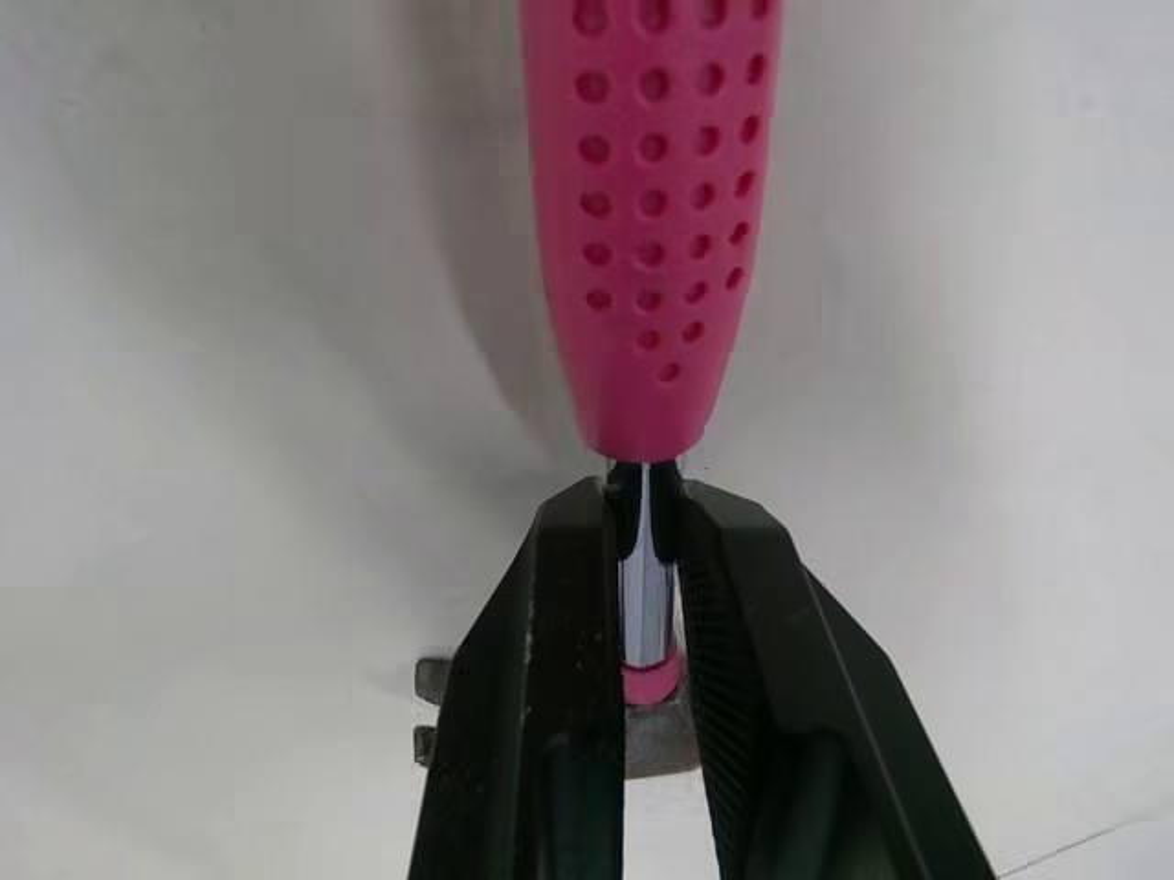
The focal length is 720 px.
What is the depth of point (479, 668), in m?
0.064
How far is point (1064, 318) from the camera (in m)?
0.102
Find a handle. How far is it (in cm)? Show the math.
Pixel: (650, 219)
Endpoints: (538, 231), (758, 231)
Span in the image = 758 - 538 = 220 px
True span ≈ 2.1 cm
Depth = focal length × true span / span in the image = 720 × 2.1 / 220 = 6.9 cm
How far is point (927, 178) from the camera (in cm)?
8.6
